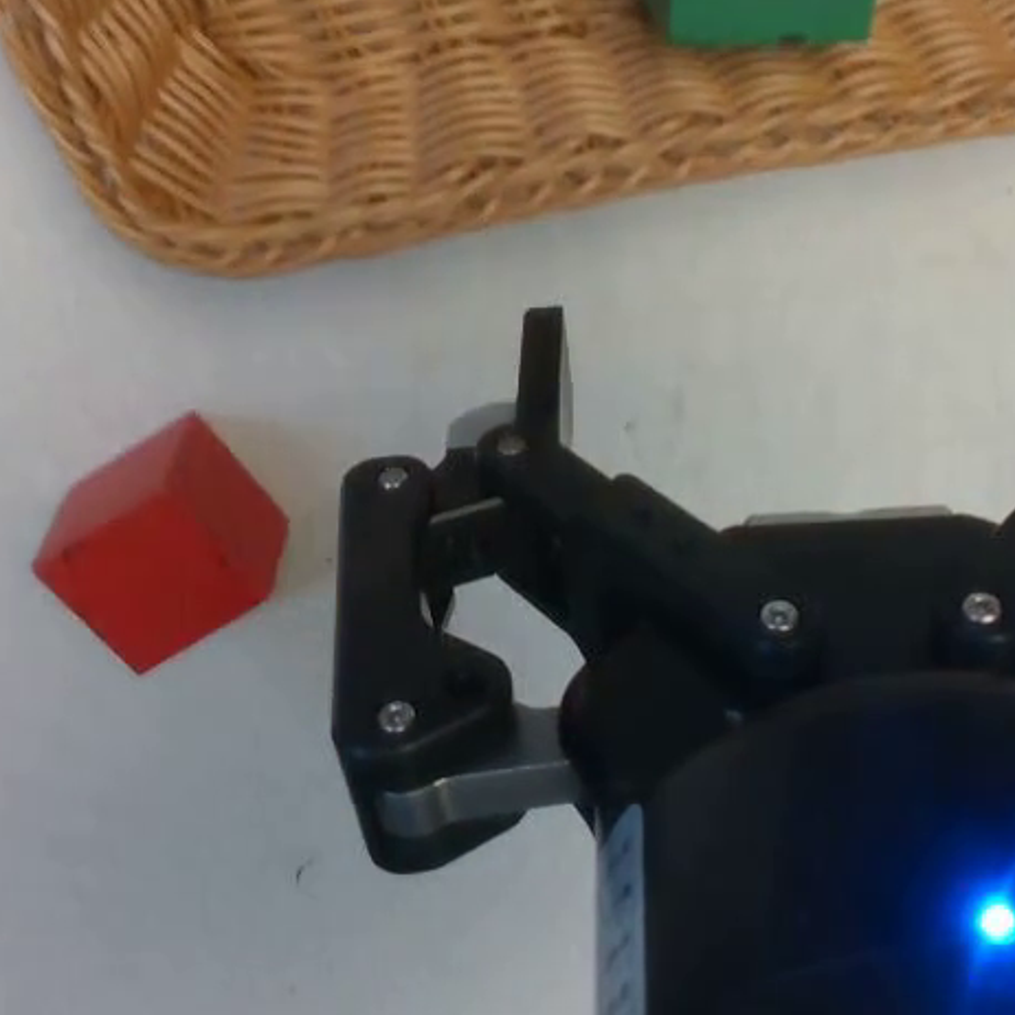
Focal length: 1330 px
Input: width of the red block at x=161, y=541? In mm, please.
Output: 67 mm.
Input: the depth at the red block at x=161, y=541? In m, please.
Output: 0.387 m.
